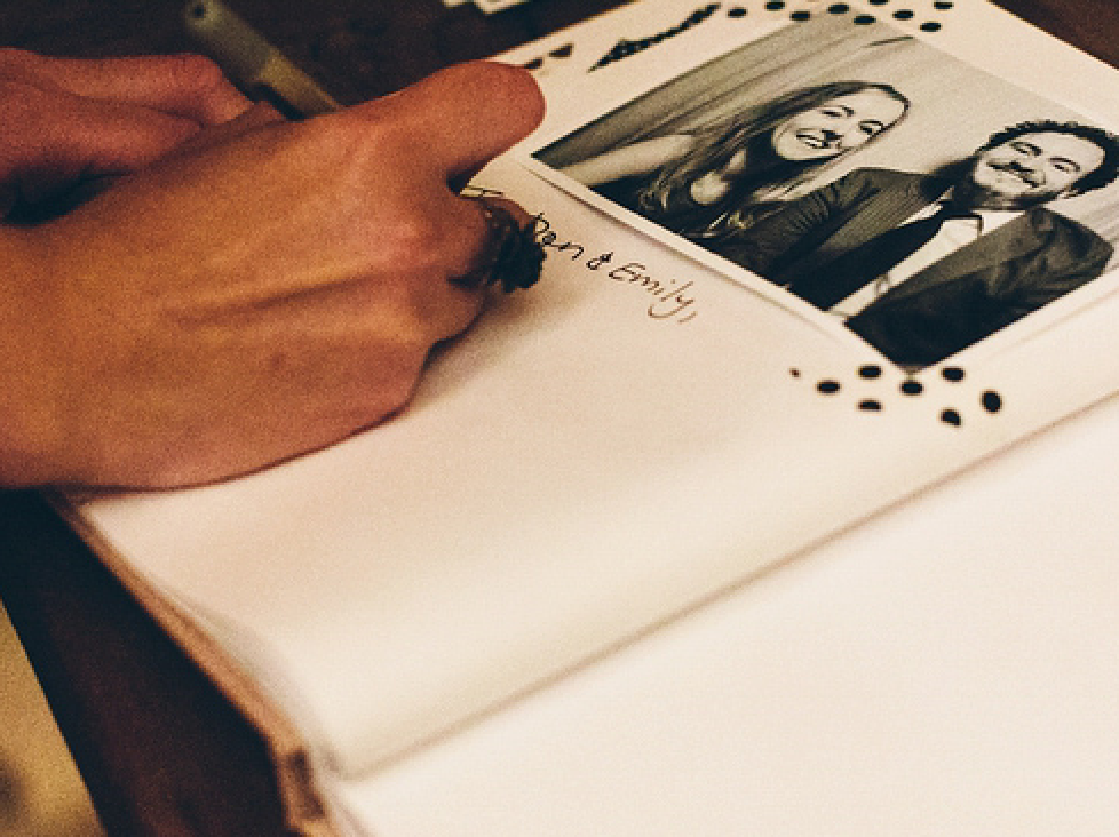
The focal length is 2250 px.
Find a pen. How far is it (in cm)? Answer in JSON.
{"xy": [314, 101], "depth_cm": 46.8}
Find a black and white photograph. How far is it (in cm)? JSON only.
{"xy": [886, 181], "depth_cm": 44.1}
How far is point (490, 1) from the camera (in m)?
0.536
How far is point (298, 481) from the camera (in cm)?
39.7
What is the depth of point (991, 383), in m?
0.400
